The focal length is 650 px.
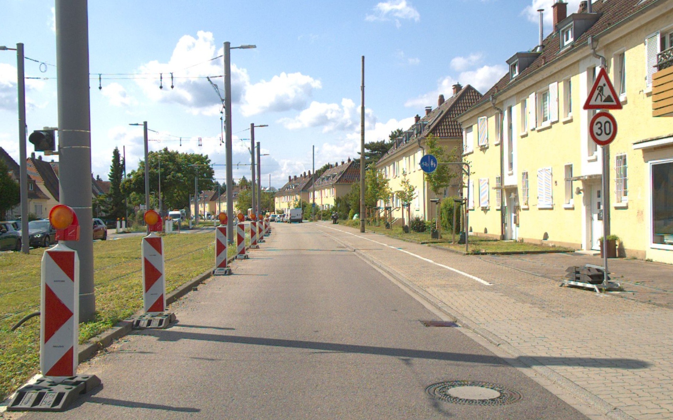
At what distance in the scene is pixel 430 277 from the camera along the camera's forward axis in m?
14.5

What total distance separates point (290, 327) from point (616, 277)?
27.7ft

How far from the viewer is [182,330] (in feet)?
27.8

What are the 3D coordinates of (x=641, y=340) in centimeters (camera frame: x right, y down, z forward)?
(353, 144, 749)

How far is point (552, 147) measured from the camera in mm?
23995

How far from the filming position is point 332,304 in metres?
11.0

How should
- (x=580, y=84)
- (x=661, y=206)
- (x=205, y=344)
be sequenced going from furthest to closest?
(x=580, y=84) > (x=661, y=206) > (x=205, y=344)

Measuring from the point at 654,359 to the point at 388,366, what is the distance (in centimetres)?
271

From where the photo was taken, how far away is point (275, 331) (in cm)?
844

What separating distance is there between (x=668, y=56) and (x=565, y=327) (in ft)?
30.5

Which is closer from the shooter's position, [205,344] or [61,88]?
[205,344]

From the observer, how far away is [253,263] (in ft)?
64.8

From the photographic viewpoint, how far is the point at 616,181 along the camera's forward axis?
1928 cm

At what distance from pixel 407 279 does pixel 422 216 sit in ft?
102

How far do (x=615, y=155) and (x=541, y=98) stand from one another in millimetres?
6596

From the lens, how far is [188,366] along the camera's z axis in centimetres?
632

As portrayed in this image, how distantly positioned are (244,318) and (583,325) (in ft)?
15.6

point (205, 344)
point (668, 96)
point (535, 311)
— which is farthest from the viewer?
point (668, 96)

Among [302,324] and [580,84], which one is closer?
[302,324]

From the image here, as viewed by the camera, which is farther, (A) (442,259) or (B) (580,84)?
(B) (580,84)

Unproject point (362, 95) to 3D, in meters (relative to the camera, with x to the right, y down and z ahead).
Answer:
(1.89, -7.84, 46.36)

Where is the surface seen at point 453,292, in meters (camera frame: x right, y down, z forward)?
(2.21, 1.48, 12.20)

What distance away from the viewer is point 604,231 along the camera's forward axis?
20.1 meters
